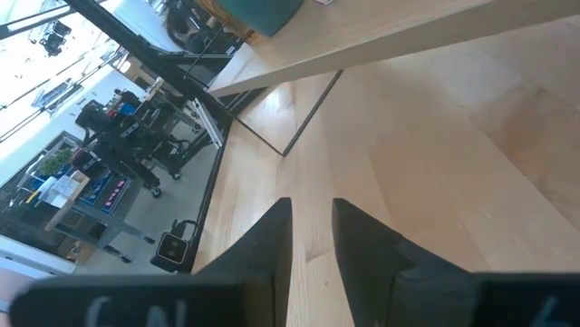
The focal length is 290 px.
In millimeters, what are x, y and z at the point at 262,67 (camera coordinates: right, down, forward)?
(-22, -74, 230)

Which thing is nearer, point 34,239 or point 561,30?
point 561,30

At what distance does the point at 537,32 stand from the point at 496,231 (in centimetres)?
18.1

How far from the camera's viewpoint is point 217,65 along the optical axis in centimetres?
70.5

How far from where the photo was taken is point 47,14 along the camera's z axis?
276.3 centimetres

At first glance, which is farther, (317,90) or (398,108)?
(317,90)

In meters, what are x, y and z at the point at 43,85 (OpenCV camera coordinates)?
(-2.758, -0.834, 3.193)

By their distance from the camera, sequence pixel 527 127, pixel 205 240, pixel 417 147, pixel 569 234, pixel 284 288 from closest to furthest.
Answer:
pixel 284 288 < pixel 569 234 < pixel 527 127 < pixel 417 147 < pixel 205 240

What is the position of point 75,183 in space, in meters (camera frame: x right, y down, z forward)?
(-1.823, 0.186, 2.434)

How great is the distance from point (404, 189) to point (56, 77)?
4174 millimetres

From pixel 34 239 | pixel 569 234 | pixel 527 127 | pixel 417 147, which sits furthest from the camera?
pixel 34 239

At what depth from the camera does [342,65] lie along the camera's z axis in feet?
0.452

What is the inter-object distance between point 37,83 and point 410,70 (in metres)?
4.136

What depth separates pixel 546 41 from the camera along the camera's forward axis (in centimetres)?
22.9

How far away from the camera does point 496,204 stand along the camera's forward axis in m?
0.188

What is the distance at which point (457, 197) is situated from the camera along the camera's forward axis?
8.23 inches

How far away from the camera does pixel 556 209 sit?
0.539 ft

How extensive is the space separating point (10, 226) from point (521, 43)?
3.488 metres

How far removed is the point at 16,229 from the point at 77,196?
2.178 feet

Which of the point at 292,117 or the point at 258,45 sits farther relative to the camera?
the point at 292,117

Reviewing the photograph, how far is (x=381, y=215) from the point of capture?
0.812 ft

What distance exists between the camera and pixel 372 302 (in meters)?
0.076

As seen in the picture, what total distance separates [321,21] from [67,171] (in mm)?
3066
